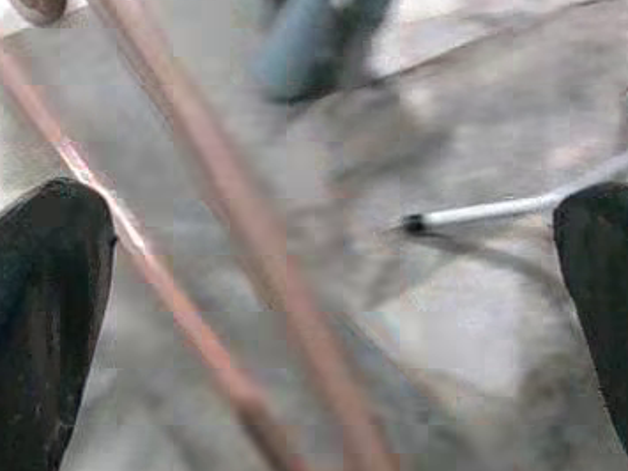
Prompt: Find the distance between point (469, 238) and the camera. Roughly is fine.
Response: Around 1.03 m.

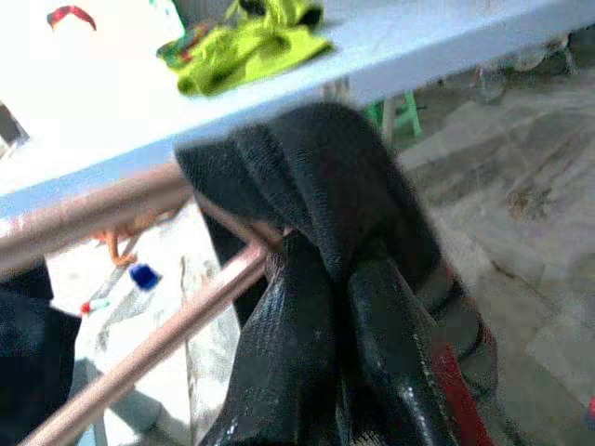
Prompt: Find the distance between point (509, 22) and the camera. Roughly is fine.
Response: Around 0.39 m.

